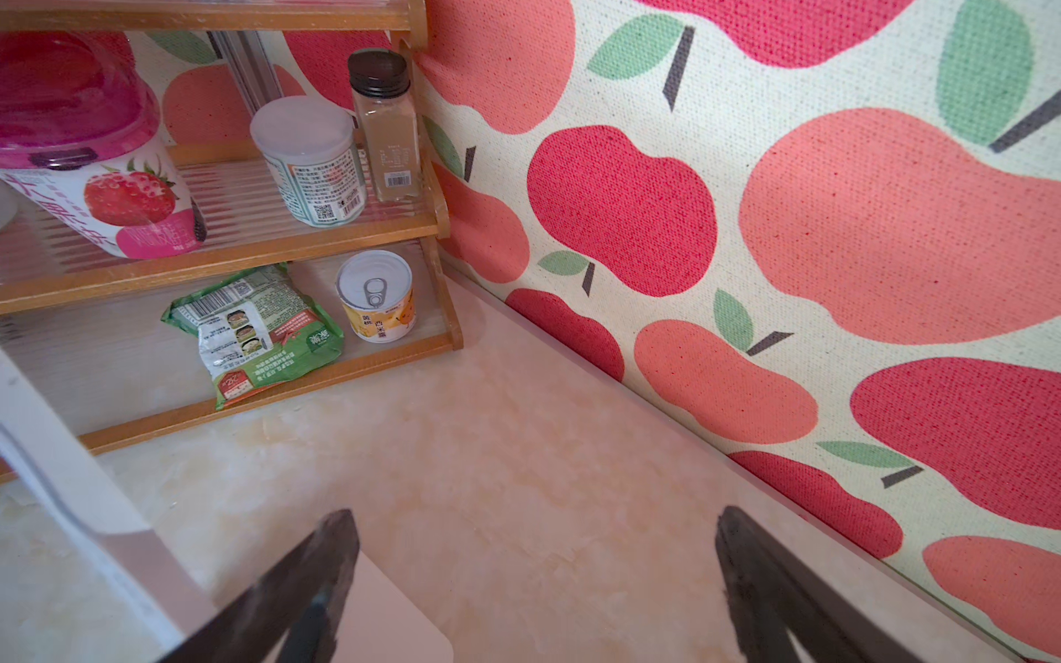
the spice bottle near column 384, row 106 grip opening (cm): 4.2
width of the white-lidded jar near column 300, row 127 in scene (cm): 6.7
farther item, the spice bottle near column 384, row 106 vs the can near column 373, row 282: can
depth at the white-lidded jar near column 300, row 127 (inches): 11.0
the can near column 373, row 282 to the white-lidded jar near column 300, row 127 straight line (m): 0.150
